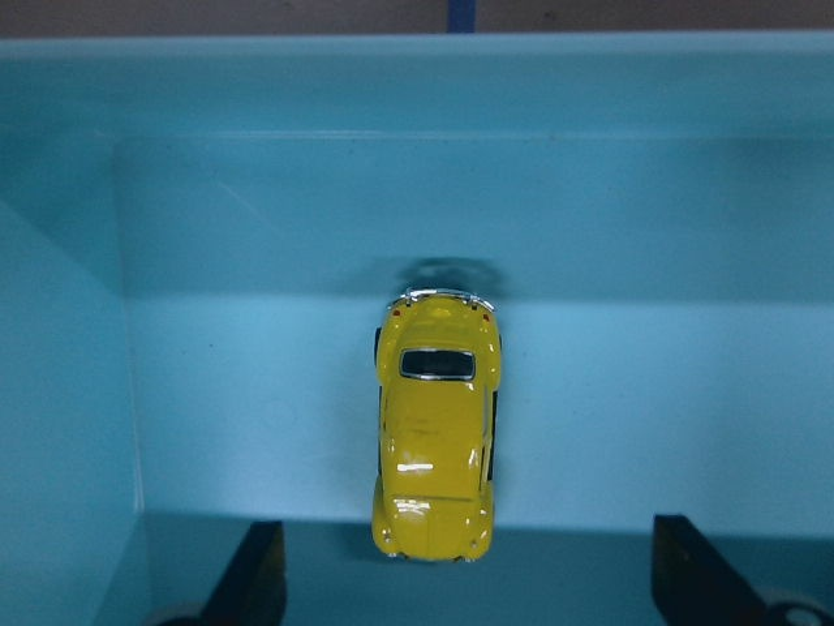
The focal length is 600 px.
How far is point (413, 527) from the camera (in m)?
0.216
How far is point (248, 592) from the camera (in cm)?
11.4
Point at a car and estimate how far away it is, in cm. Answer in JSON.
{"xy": [438, 338], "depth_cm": 20.9}
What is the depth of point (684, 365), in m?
0.241
